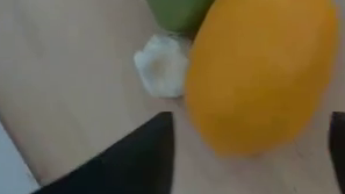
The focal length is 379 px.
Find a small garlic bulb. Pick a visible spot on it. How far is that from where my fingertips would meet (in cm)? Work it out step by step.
Where the fingertips would meet: pixel (257, 127), depth ≈ 10.9 cm
Small garlic bulb: pixel (160, 66), depth ≈ 18.2 cm
Ahead = object depth − fingertip depth = 18.2 − 10.9 = 7.3 cm
Right of the fingertips ≈ -3.9 cm
Down from the fingertips ≈ -1.7 cm
Straight-line distance = √(ahead² + right² + down²) = √(7.3² + (-3.9)² + (-1.7)²) = 8.4 cm
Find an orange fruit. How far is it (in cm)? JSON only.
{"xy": [260, 60], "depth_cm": 13.5}
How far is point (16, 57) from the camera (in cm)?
23.8
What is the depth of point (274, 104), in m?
0.135
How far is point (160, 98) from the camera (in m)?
0.202
